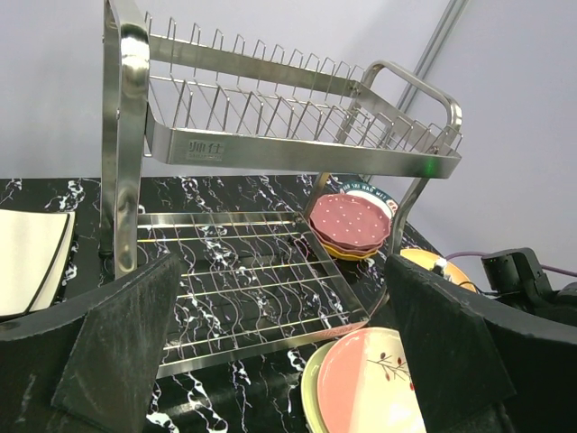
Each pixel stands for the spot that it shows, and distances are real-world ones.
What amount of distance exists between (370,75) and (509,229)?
54.9 centimetres

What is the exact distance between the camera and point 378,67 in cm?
54.9

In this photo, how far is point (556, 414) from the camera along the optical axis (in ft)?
0.202

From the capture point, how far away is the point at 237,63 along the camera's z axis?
1.581 feet

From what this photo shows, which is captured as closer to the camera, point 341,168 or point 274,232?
point 341,168

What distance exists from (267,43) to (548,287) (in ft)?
2.195

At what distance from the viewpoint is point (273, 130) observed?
2.950 feet

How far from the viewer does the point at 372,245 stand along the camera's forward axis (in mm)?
786

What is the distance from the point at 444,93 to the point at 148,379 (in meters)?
0.464

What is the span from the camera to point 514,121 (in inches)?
31.97

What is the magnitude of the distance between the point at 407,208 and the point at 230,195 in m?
0.471

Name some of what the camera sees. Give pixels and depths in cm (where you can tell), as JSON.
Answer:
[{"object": "dish rack", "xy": [271, 135]}, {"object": "maroon dotted plate", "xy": [352, 222], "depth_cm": 84.5}, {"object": "pink plate", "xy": [374, 379], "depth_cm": 57.2}]

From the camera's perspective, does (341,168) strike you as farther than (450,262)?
No

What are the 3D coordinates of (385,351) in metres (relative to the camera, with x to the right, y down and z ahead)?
(0.166, 0.229, 0.609)

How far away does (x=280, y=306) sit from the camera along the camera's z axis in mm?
640

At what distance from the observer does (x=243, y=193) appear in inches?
34.85

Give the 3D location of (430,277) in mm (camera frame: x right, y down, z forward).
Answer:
(46, 19, 114)

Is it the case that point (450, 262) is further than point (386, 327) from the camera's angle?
Yes
